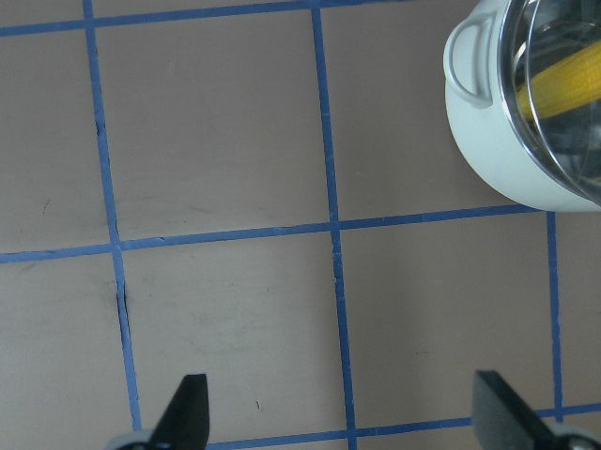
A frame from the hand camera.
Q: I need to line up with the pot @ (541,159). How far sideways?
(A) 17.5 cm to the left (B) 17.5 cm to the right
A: (B) 17.5 cm to the right
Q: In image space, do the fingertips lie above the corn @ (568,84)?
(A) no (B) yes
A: (A) no
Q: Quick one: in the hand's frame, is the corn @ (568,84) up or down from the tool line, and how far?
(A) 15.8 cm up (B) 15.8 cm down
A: (A) 15.8 cm up
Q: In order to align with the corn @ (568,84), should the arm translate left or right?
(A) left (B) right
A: (B) right
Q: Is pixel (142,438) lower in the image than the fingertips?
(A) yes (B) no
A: (A) yes
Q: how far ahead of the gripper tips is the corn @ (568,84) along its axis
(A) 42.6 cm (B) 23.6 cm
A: (B) 23.6 cm
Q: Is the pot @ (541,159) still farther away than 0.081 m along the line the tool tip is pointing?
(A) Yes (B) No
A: (A) Yes
